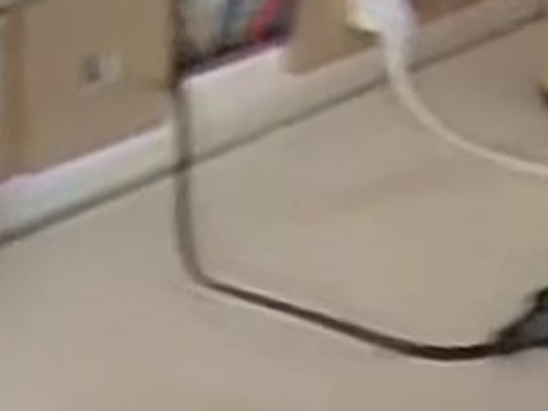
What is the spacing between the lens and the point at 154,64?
795 mm

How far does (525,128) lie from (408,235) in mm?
83

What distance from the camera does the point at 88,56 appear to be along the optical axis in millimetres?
753

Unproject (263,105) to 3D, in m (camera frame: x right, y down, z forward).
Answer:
(-0.006, -0.054, 0.875)

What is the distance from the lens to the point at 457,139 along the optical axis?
2.796 ft

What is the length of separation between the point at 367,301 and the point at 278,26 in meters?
0.158

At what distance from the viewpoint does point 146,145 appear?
800 millimetres

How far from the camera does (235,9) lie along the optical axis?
0.869 meters

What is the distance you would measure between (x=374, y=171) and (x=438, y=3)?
144 millimetres

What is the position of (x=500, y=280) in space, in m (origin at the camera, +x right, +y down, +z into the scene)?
(0.119, 0.039, 0.859)

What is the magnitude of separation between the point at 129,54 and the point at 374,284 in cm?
19.1

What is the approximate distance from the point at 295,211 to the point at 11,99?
0.174 metres

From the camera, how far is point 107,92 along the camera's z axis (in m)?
0.776

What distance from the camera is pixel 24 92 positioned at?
75.2cm

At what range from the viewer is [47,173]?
0.785 m

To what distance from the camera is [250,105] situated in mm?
870

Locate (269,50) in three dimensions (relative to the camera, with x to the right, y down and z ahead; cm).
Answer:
(-0.2, -8.3, 86.8)
